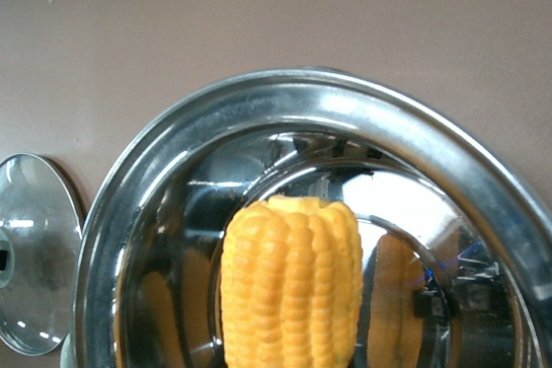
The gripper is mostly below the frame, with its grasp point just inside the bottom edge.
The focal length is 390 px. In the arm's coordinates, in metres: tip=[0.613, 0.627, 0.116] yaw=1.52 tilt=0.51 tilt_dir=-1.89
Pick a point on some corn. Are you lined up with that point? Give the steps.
Corn: at (287, 314)
Going straight down, the gripper lands at: (293, 367)
Gap right in the image ≈ 0.018 m
Gap up in the image ≈ 0.031 m
Image right, in the arm's axes = (cos(yaw), sin(yaw)) = (cos(1.52), sin(1.52)) = (0.051, 0.999)
Image up, in the arm's axes = (-sin(yaw), cos(yaw)) = (-0.999, 0.051)
Move = gap right × image right + gap up × image up = 0.018 × (0.051, 0.999) + 0.031 × (-0.999, 0.051) = (-0.030, 0.020) m
Target = tip + move = (0.613, 0.627) + (-0.030, 0.020) = (0.583, 0.647) m
Distance to move = √((-0.030)² + 0.020²) = 0.036 m
Lined up (within 0.02 m)? 0.036 ≥ 0.02, so no
